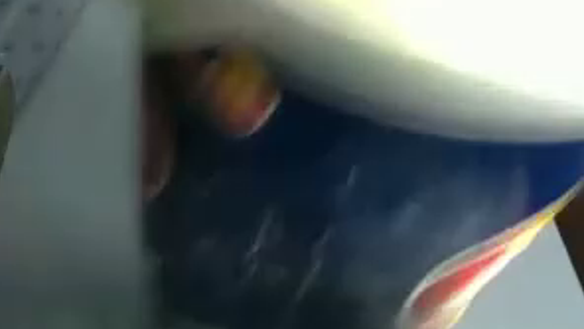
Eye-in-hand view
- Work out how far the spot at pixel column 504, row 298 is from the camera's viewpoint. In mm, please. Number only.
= 273
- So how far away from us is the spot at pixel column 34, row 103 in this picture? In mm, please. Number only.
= 296
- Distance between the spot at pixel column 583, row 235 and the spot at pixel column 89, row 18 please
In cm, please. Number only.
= 28.9
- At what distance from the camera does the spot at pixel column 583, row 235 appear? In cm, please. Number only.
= 11.1
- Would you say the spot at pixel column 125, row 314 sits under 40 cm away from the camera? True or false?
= true
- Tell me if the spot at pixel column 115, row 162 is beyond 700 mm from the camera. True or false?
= false
